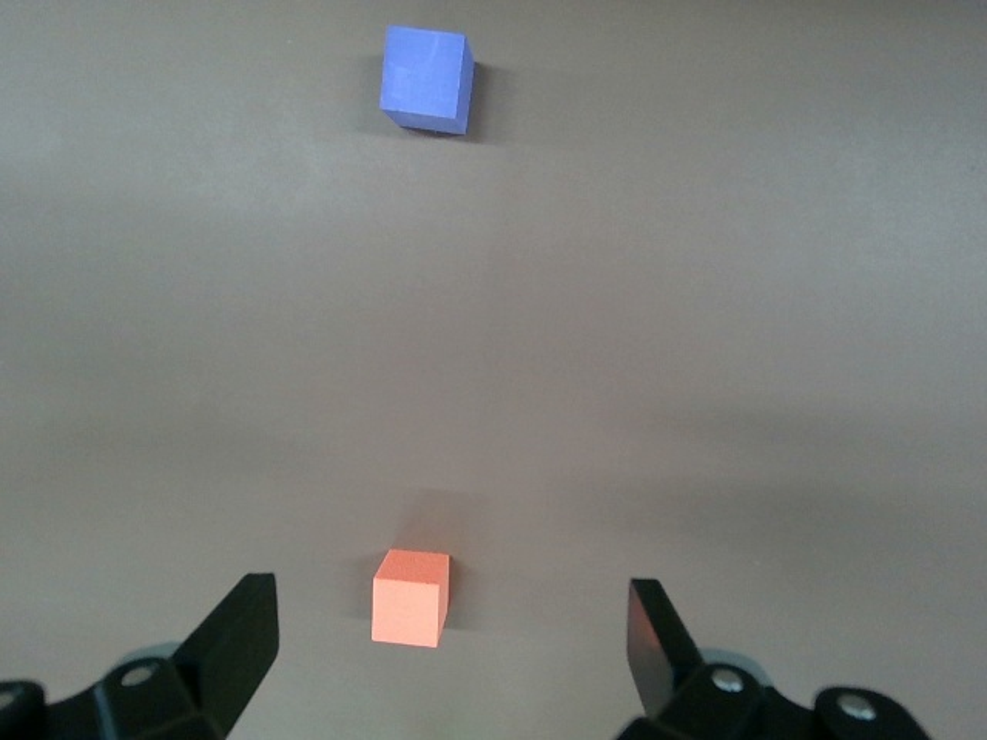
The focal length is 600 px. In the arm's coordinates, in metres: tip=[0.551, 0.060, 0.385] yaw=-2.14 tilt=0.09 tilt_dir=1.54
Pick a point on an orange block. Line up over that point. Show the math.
Orange block: at (412, 578)
Spot straight below the gripper: (515, 368)
Error right in the image ≈ -0.092 m
Error up in the image ≈ -0.186 m
Image right, in the arm's axes = (cos(yaw), sin(yaw)) = (cos(-2.14), sin(-2.14)) = (-0.539, -0.842)
Image up, in the arm's axes = (-sin(yaw), cos(yaw)) = (0.842, -0.539)
Move = error right × image right + error up × image up = -0.092 × (-0.539, -0.842) + (-0.186) × (0.842, -0.539) = (-0.107, 0.178) m
Goal = tip + move = (0.551, 0.060) + (-0.107, 0.178) = (0.444, 0.238) m
Distance to move = √((-0.107)² + 0.178²) = 0.208 m
Lined up before moving (within 0.02 m)? 0.208 ≥ 0.02, so no
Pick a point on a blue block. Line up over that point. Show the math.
Blue block: at (426, 88)
Spot straight below the gripper: (515, 368)
Error right in the image ≈ -0.062 m
Error up in the image ≈ 0.224 m
Image right, in the arm's axes = (cos(yaw), sin(yaw)) = (cos(-2.14), sin(-2.14)) = (-0.539, -0.842)
Image up, in the arm's axes = (-sin(yaw), cos(yaw)) = (0.842, -0.539)
Move = error right × image right + error up × image up = -0.062 × (-0.539, -0.842) + 0.224 × (0.842, -0.539) = (0.222, -0.069) m
Goal = tip + move = (0.551, 0.060) + (0.222, -0.069) = (0.773, -0.009) m
Distance to move = √(0.222² + (-0.069)²) = 0.232 m
Lined up before moving (within 0.02 m)? 0.232 ≥ 0.02, so no
